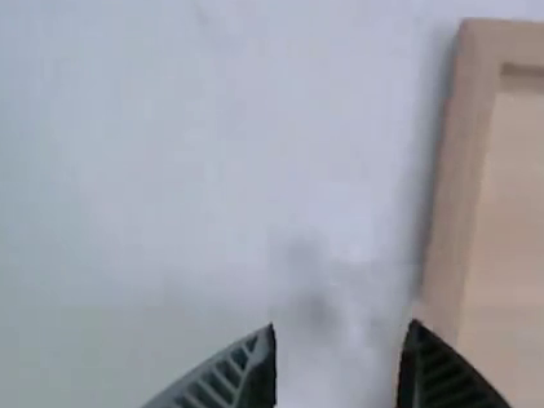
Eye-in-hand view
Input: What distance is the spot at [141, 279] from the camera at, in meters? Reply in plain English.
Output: Measured from the camera, the spot at [141, 279] is 0.149 m away.
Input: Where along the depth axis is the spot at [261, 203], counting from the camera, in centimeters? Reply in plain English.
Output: The spot at [261, 203] sits 14.3 cm from the camera.
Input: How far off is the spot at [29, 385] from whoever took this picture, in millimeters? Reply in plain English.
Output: The spot at [29, 385] is at a depth of 155 mm.
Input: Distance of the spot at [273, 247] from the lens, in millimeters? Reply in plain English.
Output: The camera is separated from the spot at [273, 247] by 143 mm.
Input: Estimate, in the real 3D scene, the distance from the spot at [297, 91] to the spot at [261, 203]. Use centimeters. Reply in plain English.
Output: The spot at [297, 91] and the spot at [261, 203] are 2.8 cm apart.
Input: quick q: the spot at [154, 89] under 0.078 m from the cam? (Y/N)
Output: N
